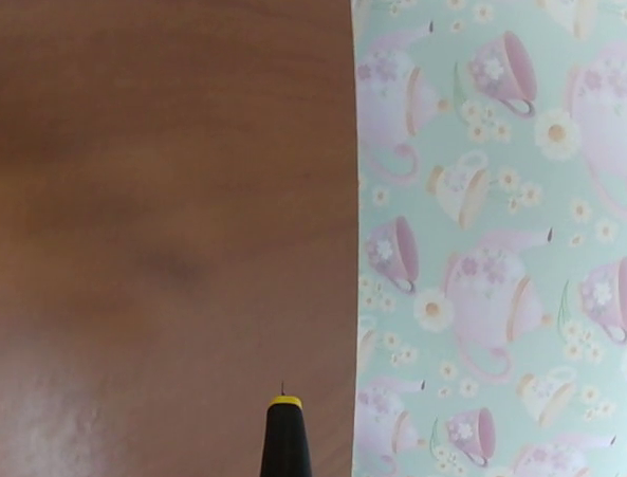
From the lens, point (x=442, y=326) is about 38.2 centimeters away.
The straight-line distance between point (x=255, y=257) and point (x=91, y=354) is 10.7 centimeters.
Measured from the camera, the farther of point (x=255, y=257) and point (x=382, y=140) is point (x=382, y=140).
Point (x=373, y=113) is at a depth of 38.0 centimeters.
Between point (x=541, y=231) and point (x=96, y=57), the one that comes first in depth is point (x=96, y=57).
Relative to the camera, point (x=91, y=354) sits at a depth of 17.2 centimeters.
